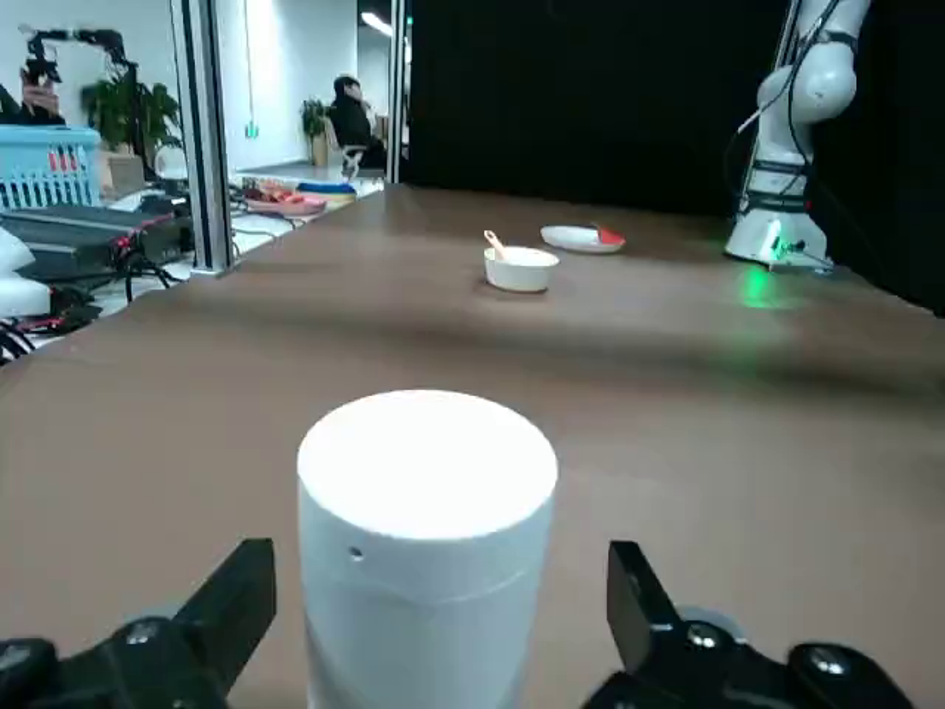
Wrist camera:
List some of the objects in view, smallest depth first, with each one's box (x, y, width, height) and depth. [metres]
- white cylinder: [298, 391, 259, 318], 0.107 m
- white bowl: [484, 247, 76, 45], 0.858 m
- blue plastic basket: [0, 126, 100, 87], 1.037 m
- white plate: [540, 226, 86, 28], 1.238 m
- red strawberry: [597, 226, 29, 19], 1.278 m

